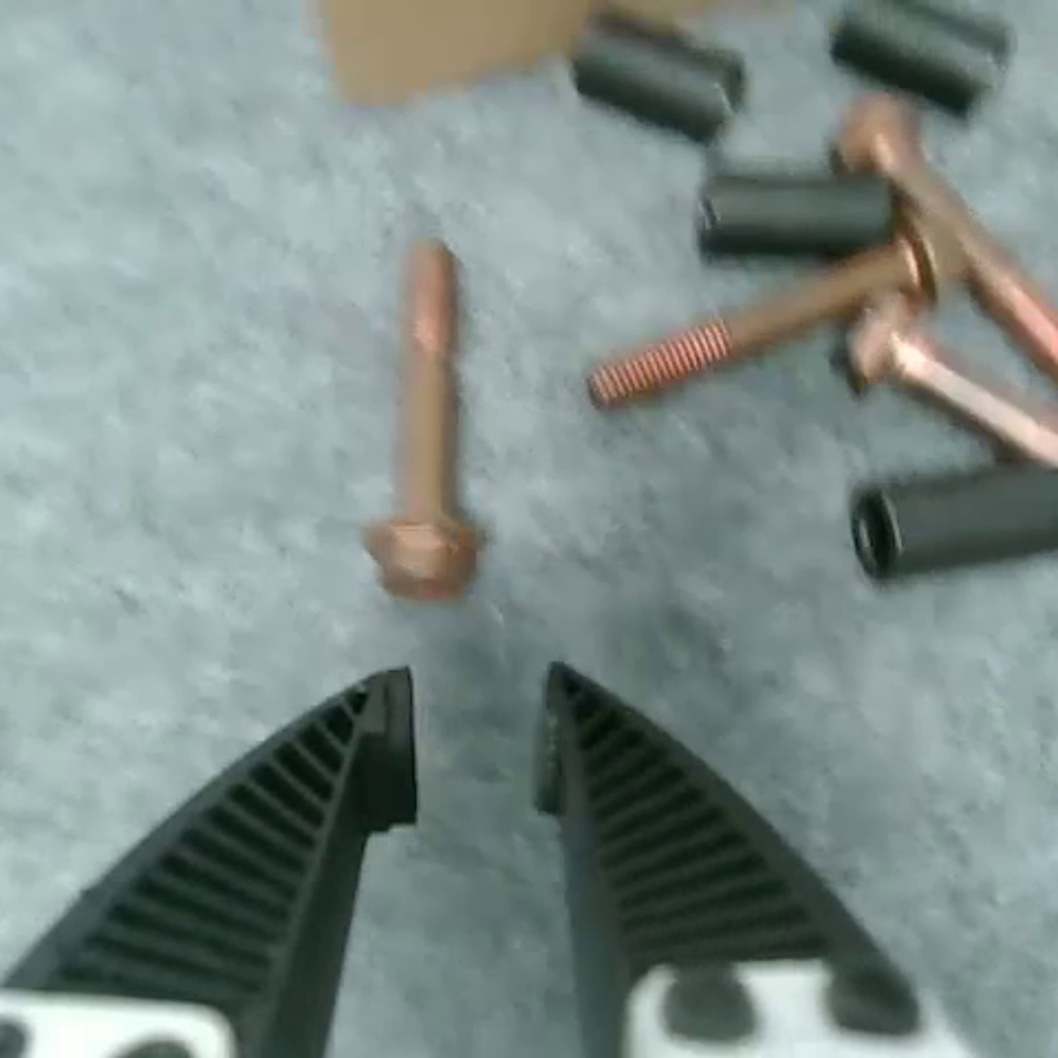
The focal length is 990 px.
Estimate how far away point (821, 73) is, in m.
0.23
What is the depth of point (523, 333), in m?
0.20
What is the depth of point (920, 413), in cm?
19.4
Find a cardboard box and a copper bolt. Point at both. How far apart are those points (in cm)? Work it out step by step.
Cardboard box: at (395, 49), depth ≈ 21.2 cm
Copper bolt: at (880, 142), depth ≈ 20.1 cm
Difference across the image ≈ 10.1 cm
Depth difference = 21.2 − 20.1 = 1.1 cm
Straight-line distance = √(difference across the image² + depth difference²) = √(10.1² + 1.1²) = 10.2 cm
